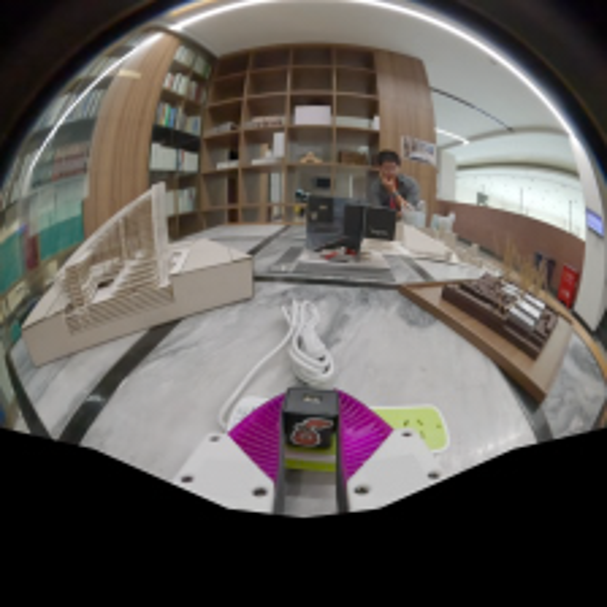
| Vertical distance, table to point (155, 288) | 2.9 inches |
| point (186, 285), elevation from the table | 2.4 inches |
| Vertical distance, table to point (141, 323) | 0.7 inches |
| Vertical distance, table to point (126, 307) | 2.2 inches |
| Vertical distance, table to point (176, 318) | 0.0 inches |
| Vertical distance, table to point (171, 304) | 1.3 inches |
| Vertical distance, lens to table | 8.1 inches |
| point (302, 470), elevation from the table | 0.0 inches |
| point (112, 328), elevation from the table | 1.0 inches |
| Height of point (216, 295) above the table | 1.1 inches |
